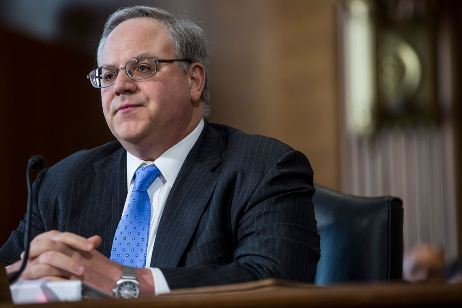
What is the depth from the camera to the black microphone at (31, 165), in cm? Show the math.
Opposite edges: (37, 154), (14, 282)
True size across the line of sight ~ 20.2 cm
Size in the image = sqrt((37 - 14)**2 + (282 - 154)**2) = 130 px
Focal length ~ 2030 px
Depth = focal length * true size / size in the image = 2030 * 20.2 / 130 = 315.4 cm
